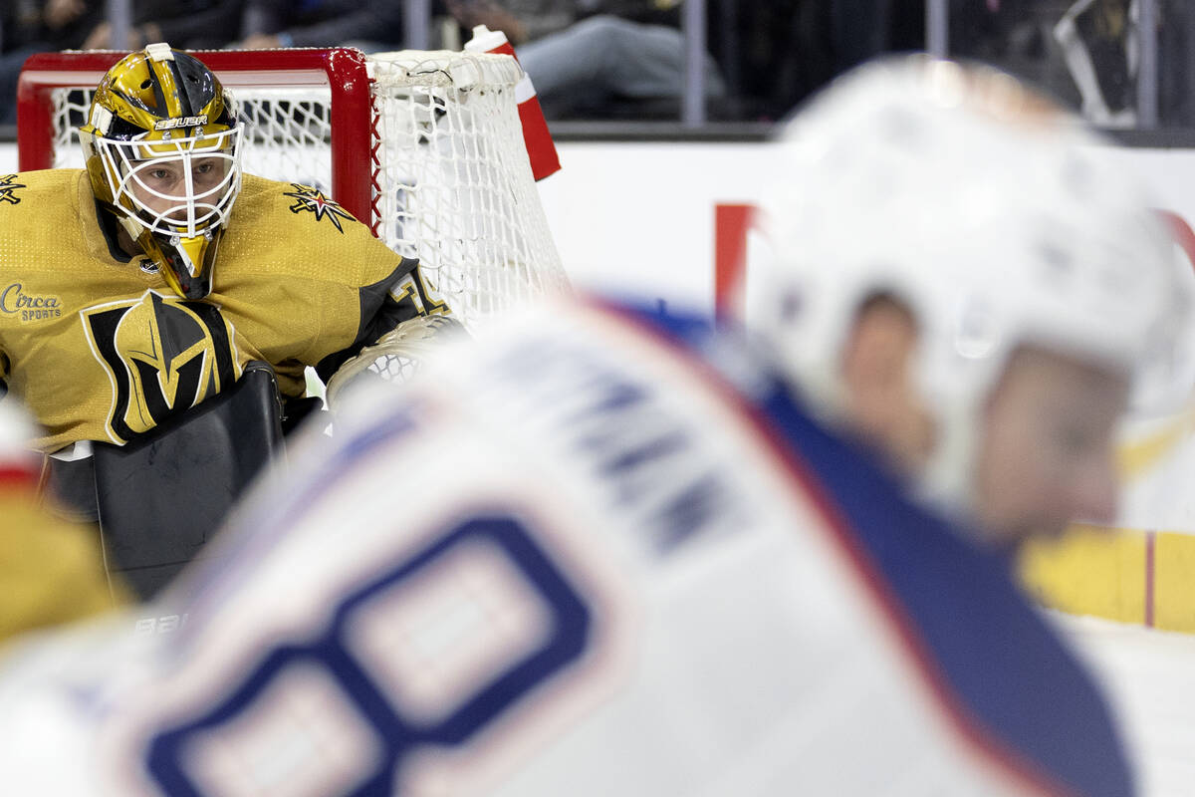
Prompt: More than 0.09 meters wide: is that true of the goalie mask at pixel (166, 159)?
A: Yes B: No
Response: A

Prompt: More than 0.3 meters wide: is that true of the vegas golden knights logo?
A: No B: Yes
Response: A

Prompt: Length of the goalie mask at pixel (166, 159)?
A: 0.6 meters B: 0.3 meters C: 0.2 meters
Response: B

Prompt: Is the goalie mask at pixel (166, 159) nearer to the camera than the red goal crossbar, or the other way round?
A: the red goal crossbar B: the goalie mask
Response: B

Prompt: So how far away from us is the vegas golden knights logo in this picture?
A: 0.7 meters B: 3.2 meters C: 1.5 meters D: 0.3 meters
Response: B

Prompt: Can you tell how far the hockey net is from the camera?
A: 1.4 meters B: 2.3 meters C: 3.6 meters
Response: C

